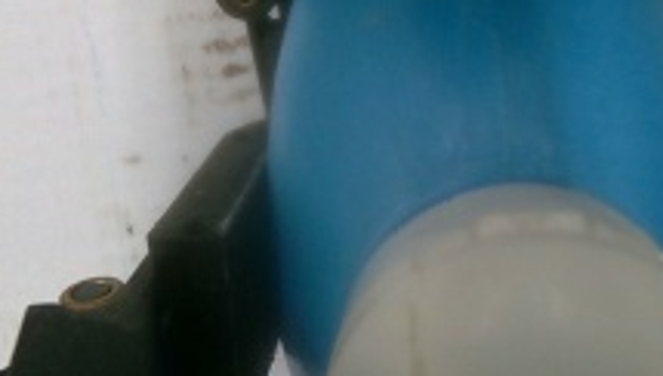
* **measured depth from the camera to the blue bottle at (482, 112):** 7 cm
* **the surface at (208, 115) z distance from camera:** 29 cm
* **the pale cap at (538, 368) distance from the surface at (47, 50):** 29 cm
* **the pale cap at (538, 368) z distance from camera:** 6 cm
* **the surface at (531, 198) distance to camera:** 6 cm
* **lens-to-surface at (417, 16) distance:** 7 cm
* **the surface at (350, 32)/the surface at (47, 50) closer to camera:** The surface at (350, 32)
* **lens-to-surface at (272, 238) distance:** 9 cm
